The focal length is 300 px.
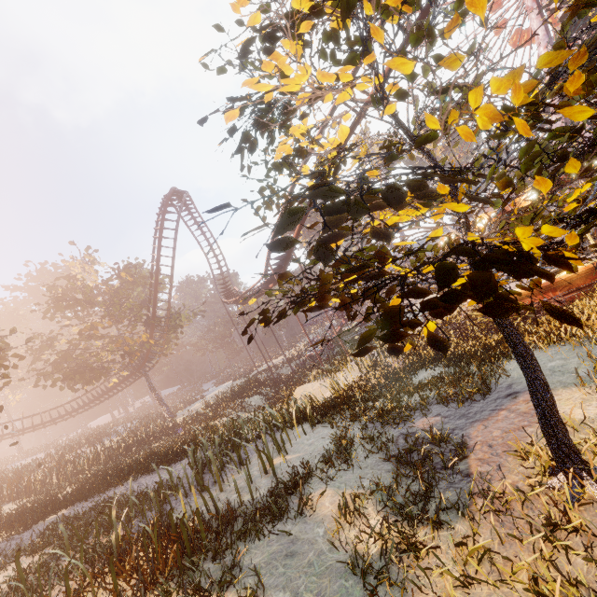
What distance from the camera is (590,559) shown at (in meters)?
2.80

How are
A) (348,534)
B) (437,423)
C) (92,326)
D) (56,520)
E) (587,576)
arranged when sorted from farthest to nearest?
(92,326), (56,520), (437,423), (348,534), (587,576)

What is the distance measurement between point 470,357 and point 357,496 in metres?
6.85

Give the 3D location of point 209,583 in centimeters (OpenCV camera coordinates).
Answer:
(-133, 424, 444)

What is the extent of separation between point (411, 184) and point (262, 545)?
583 cm

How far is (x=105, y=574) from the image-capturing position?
5.85 metres

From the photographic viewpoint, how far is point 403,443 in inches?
256

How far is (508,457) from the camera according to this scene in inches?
188

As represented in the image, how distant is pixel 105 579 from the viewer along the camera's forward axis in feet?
18.6

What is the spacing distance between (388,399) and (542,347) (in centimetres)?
423

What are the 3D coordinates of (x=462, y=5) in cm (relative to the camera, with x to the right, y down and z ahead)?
(170, -304, 310)

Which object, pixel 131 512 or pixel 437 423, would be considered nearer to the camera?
pixel 437 423

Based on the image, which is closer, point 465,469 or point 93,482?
point 465,469

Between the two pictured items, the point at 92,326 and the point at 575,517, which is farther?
the point at 92,326

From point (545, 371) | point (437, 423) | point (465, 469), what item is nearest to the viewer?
point (465, 469)

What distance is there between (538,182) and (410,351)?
16.0 m

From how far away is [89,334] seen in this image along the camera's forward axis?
2789 cm

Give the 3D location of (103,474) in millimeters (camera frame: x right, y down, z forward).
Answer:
(-10173, 9153, 15539)

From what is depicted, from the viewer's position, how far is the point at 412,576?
3477 millimetres

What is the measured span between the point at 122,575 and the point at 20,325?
68.3 metres

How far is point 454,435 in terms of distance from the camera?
235 inches

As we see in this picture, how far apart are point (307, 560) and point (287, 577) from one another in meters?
0.35

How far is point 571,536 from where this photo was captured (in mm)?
3246
